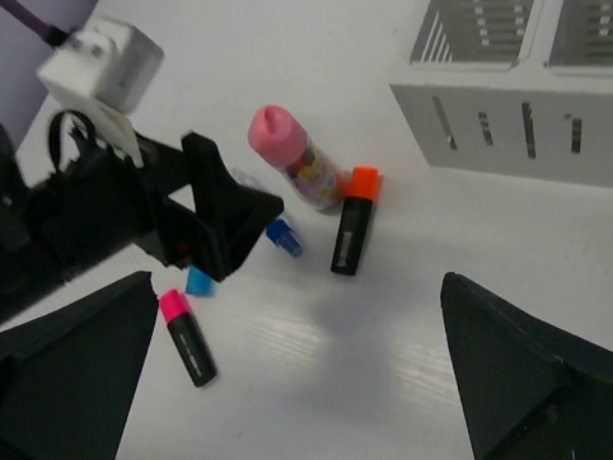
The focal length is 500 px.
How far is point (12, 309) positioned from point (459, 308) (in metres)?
0.23

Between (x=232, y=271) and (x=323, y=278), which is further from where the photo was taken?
(x=323, y=278)

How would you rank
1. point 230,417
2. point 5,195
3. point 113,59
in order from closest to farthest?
point 5,195 < point 113,59 < point 230,417

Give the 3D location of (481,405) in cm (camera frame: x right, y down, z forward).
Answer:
(4.0, 4.0, 11.4)

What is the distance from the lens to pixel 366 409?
0.41 meters

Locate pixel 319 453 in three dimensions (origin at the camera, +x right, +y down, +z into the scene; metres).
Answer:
(0.011, 0.182, 0.408)

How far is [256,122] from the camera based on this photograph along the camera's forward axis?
394 millimetres

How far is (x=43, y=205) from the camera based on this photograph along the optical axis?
26.5 centimetres

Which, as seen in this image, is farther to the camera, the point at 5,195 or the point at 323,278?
the point at 323,278

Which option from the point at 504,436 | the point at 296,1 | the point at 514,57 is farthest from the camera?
the point at 296,1

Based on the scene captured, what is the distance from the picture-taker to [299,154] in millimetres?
407

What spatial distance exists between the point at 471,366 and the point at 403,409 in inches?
11.58

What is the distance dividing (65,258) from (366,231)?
0.27 metres

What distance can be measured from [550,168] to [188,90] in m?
0.46

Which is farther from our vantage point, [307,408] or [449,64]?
[307,408]

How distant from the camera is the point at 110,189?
28.9 cm

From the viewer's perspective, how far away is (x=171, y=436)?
47.4 centimetres

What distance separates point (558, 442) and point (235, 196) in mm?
266

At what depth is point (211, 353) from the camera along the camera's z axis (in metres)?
0.49

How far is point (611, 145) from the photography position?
0.33 m

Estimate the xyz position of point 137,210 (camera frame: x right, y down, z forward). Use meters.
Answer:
(-0.101, -0.012, 0.301)

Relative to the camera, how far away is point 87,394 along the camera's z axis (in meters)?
0.11

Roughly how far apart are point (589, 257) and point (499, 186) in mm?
93
